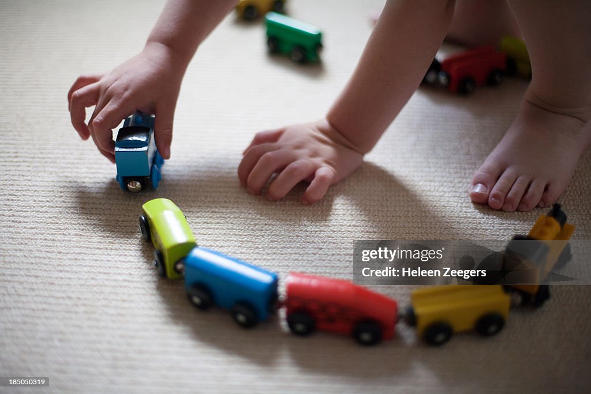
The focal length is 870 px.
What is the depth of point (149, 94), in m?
0.684
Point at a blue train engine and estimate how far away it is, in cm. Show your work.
Pixel: (138, 154)
Edge pixels: (137, 111), (138, 191)
Apparent span = sqrt((138 - 137)^2 + (191 - 111)^2) = 80 px
True span: about 6.2 cm
Depth = focal length * true span / apparent span = 870 * 6.2 / 80 = 67.4 cm
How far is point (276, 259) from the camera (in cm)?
64.3
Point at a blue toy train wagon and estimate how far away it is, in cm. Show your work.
Pixel: (229, 285)
Edge pixels: (185, 265), (276, 306)
Apparent span = sqrt((276 - 185)^2 + (306 - 265)^2) = 100 px
True span: about 6.7 cm
Depth = focal length * true span / apparent span = 870 * 6.7 / 100 = 58.3 cm
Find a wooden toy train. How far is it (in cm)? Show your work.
Pixel: (340, 293)
Edge pixels: (160, 272), (547, 296)
Apparent span = sqrt((547 - 160)^2 + (296 - 272)^2) = 388 px
True span: about 25.8 cm
Depth = focal length * true span / apparent span = 870 * 25.8 / 388 = 57.9 cm
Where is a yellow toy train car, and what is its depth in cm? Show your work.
Pixel: (538, 255)
Edge pixels: (520, 303), (561, 208)
Apparent span = sqrt((561 - 520)^2 + (303 - 208)^2) = 103 px
True span: about 7.1 cm
Depth = focal length * true span / apparent span = 870 * 7.1 / 103 = 60.0 cm
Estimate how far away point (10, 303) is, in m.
0.602
